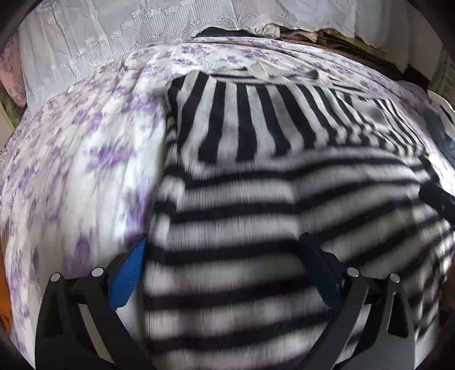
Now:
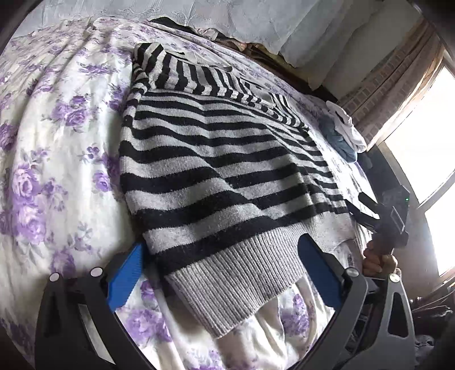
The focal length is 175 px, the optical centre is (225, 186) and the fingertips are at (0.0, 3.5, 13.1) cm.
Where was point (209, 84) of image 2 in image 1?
[297, 128]
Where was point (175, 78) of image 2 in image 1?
[232, 140]
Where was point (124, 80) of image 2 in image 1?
[148, 173]
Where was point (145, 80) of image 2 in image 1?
[176, 168]
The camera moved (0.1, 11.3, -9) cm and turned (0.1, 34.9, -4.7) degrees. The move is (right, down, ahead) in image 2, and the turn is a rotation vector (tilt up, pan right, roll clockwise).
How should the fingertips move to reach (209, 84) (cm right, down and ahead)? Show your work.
Same point in image 1: (297, 128)
Lens distortion: too large to triangulate
Depth by eye ≈ 24.7 cm
Right of the camera ≈ -2.5 cm
Down from the camera ≈ -16.5 cm
From the fingertips = (right, down, depth) − fingertips = (-2.5, -16.5, 24.7) − (0.0, 3.5, 13.1) = (-2.5, -20.0, 11.6) cm
Between the fingers? no
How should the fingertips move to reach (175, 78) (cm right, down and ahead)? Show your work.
Same point in image 1: (232, 140)
Lens distortion: too large to triangulate
Depth by eye ≈ 19.8 cm
Right of the camera ≈ -6.8 cm
Down from the camera ≈ -14.7 cm
From the fingertips = (right, down, depth) − fingertips = (-6.8, -14.7, 19.8) − (0.0, 3.5, 13.1) = (-6.8, -18.2, 6.7) cm
Between the fingers? no
